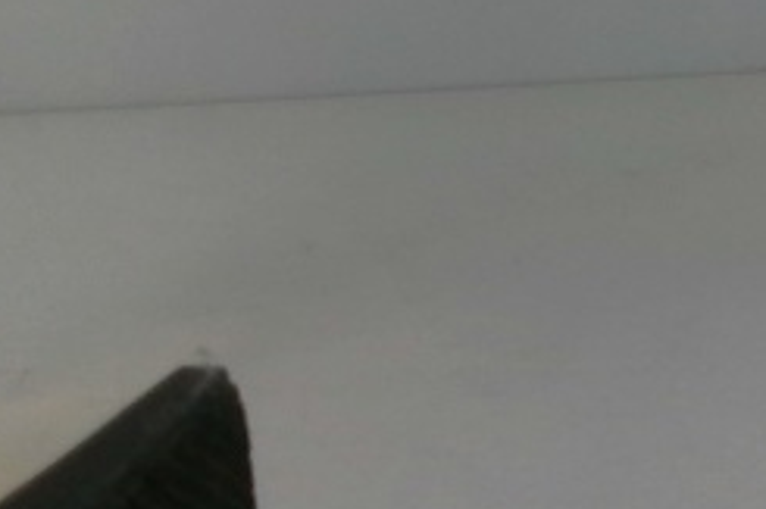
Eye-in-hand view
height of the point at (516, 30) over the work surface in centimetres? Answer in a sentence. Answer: It's 3.0 cm up.
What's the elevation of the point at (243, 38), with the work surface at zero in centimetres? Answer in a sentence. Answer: It's 3.4 cm up.
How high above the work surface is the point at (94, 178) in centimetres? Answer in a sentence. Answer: Its height is 0.0 cm.
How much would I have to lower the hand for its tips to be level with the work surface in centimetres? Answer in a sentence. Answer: I'd estimate 18.2 cm.
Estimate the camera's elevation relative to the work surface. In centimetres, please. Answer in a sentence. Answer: The camera is at 26.1 cm.
